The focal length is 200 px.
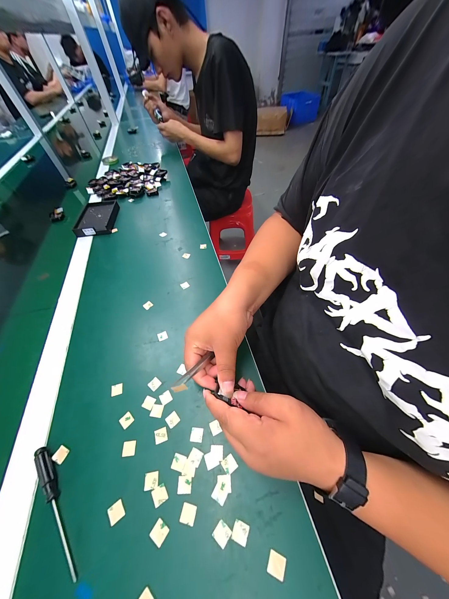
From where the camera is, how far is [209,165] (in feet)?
3.15

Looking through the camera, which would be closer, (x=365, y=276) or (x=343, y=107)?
(x=365, y=276)

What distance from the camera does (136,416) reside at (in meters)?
0.27

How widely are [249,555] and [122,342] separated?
307 mm

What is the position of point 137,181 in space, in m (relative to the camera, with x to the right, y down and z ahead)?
(-0.301, -0.406, 0.674)

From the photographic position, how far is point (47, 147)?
1252 millimetres

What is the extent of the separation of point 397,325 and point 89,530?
14.86 inches

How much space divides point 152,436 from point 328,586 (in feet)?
0.73

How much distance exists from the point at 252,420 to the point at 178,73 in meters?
1.19

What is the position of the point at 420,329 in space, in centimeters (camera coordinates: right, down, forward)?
(16.4, 2.5, 16.3)

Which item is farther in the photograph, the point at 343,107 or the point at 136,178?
the point at 136,178

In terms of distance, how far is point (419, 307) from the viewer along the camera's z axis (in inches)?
6.36

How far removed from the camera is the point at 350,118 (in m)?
0.21

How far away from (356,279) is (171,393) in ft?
0.92

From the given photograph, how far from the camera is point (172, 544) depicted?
20.2cm

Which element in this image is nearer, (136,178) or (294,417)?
(294,417)

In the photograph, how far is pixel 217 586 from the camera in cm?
18.5

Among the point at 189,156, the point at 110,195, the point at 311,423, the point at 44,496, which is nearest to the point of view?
the point at 311,423

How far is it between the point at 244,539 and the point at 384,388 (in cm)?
21.1

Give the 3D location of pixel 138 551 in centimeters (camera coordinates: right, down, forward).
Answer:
(-8.7, 25.6, 19.9)

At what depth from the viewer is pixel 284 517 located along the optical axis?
208 millimetres

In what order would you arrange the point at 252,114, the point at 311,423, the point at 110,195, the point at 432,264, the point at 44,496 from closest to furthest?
the point at 432,264
the point at 311,423
the point at 44,496
the point at 110,195
the point at 252,114

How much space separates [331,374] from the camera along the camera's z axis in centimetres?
24.6
